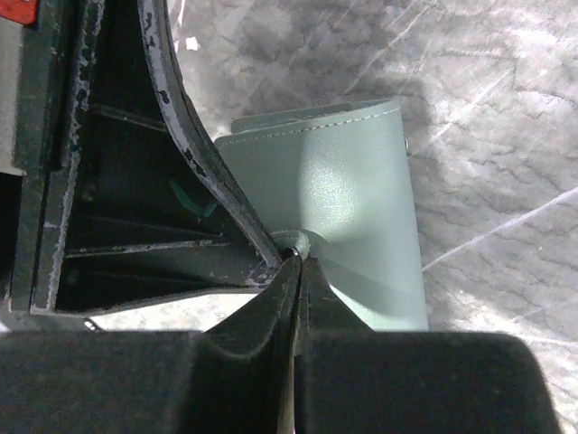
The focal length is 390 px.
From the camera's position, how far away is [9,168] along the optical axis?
7.9cm

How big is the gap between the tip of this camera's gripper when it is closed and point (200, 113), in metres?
0.092

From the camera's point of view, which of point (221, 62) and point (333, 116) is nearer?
point (333, 116)

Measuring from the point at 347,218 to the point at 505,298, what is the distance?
2.66 inches

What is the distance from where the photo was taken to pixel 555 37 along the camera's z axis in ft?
0.347

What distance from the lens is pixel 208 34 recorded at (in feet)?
0.562

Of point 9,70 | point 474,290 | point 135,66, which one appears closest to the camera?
point 9,70

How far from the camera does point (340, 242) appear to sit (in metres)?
0.145

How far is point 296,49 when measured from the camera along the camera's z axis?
15.1 centimetres

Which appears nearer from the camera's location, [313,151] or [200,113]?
[313,151]

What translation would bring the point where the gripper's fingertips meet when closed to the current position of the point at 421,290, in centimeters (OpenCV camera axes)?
(4.8, 1.2, 0.5)

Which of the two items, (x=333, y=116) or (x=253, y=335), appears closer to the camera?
(x=253, y=335)

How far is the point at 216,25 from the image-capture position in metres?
0.167

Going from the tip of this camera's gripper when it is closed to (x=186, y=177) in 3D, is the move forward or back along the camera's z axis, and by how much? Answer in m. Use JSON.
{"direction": "back", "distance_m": 0.032}

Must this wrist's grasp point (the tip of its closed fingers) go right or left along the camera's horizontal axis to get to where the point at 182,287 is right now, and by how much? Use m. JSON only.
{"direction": "left", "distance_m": 0.042}

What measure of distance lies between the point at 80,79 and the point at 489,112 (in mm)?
114

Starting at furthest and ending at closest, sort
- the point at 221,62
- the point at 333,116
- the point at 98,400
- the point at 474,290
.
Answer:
the point at 221,62 > the point at 474,290 > the point at 333,116 > the point at 98,400

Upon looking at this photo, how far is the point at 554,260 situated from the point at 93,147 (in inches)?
5.76

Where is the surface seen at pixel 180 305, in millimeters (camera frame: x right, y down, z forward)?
(-70, 57, 262)

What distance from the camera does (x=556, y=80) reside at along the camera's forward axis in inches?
4.31

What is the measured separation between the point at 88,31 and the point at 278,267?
9.7 centimetres

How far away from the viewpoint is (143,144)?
10.7 centimetres

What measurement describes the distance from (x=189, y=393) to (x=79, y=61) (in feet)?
0.236

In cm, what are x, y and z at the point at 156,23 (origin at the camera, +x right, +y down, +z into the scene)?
(-2.7, -3.9, 8.1)

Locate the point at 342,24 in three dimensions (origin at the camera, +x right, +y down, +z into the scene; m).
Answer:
(0.019, -0.069, 0.138)

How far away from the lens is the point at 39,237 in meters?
0.099
